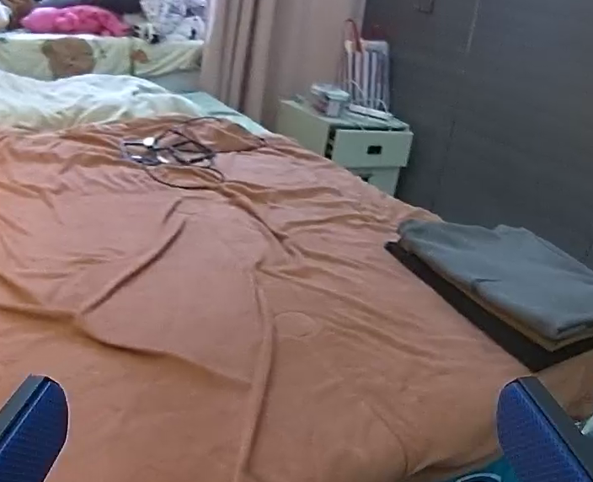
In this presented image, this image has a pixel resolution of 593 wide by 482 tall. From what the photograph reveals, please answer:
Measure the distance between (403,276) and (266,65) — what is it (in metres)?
1.439

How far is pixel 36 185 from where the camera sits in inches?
35.01

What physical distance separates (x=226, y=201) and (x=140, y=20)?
1274mm

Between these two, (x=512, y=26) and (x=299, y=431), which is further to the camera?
(x=512, y=26)

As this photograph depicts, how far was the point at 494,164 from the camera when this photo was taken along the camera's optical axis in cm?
175.7

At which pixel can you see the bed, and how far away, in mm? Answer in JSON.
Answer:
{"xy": [72, 284], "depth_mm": 626}

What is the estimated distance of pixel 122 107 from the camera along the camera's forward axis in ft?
4.166

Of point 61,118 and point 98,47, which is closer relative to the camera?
point 61,118

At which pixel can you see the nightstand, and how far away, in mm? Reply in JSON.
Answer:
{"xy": [359, 145], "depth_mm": 1901}

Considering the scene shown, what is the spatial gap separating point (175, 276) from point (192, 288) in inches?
1.47

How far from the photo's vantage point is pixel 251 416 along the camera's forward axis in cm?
46.0

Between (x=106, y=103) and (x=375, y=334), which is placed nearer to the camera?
(x=375, y=334)

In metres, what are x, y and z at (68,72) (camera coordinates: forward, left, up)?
(1.687, 0.830, 0.615)

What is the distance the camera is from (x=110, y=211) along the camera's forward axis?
34.07 inches

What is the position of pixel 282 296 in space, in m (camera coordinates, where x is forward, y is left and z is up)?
(0.683, 0.018, -0.073)

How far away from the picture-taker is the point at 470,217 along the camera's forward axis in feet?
6.146

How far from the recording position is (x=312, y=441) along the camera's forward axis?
0.453 m

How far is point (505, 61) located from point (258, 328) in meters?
1.511

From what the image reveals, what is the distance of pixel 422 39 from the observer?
194.8 centimetres
